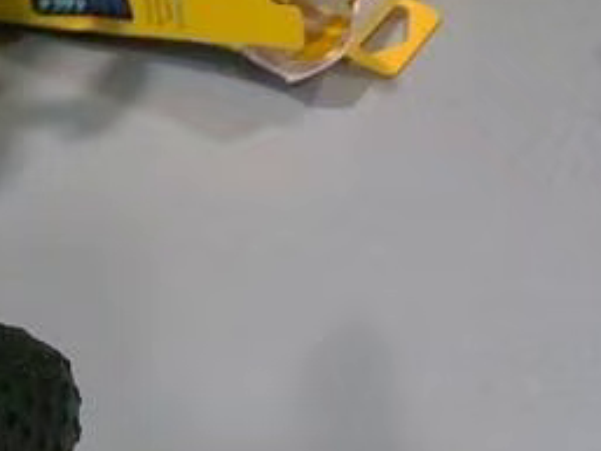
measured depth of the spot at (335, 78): 0.31 m.
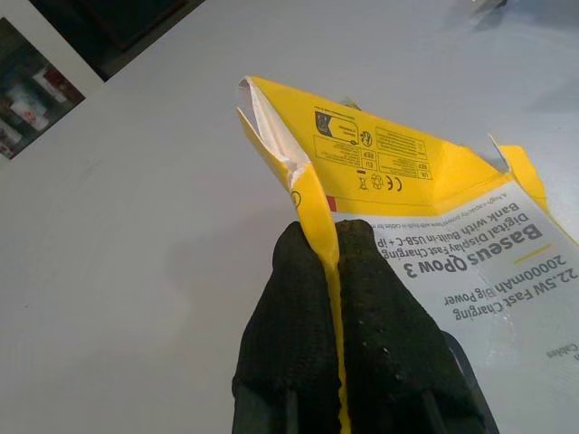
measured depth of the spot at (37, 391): 0.22 m.
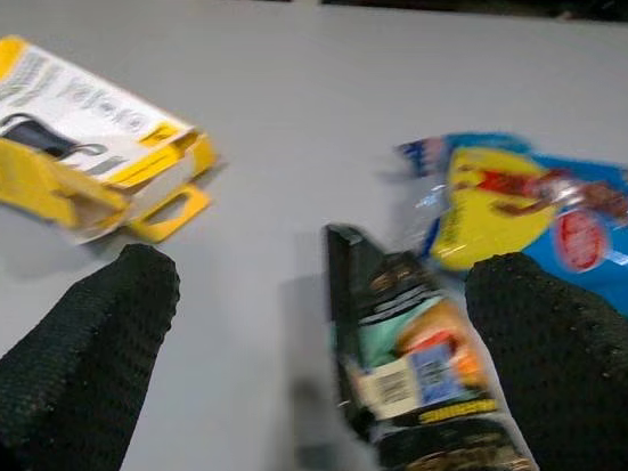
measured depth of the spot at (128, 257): 0.09 m.
